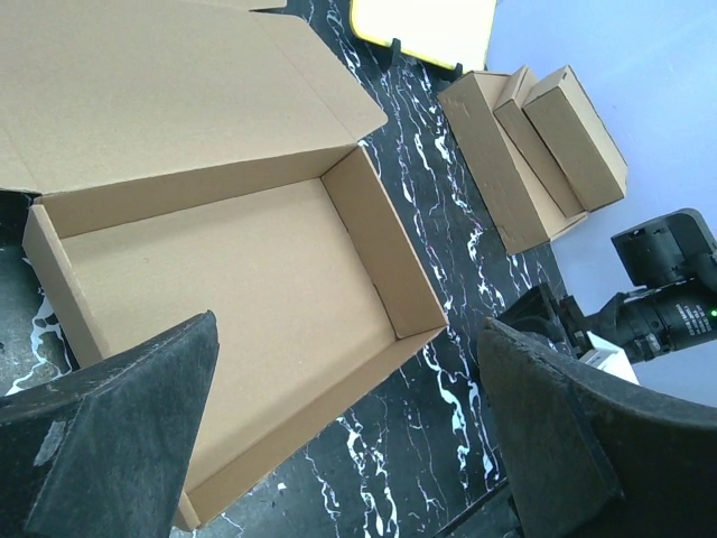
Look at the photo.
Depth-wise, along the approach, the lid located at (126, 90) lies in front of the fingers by 18.9 cm.
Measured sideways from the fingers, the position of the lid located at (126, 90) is 14.5 cm left.
